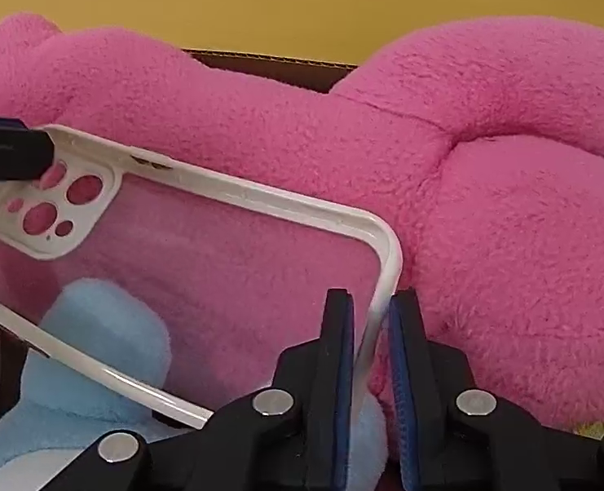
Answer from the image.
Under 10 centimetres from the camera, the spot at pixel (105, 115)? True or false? false
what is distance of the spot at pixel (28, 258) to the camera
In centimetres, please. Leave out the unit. 15.3
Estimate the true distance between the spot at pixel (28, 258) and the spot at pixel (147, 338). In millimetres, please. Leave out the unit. 53
